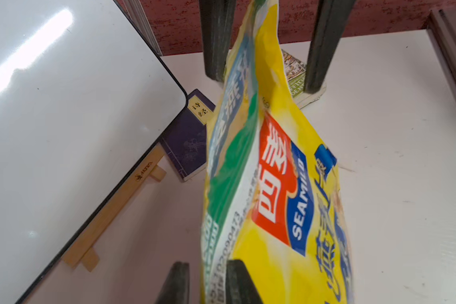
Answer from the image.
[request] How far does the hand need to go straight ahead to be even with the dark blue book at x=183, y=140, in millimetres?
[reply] 373 millimetres
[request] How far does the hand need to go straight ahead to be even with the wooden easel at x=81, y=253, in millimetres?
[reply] 180 millimetres
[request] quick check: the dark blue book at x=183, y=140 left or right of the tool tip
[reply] Left
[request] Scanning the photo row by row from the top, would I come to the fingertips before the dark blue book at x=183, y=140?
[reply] No
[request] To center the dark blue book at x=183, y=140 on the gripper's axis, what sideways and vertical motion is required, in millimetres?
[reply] 47 millimetres to the left; 171 millimetres down
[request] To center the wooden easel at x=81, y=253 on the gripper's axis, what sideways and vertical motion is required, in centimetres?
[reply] 16.7 centimetres to the left; 21.8 centimetres down
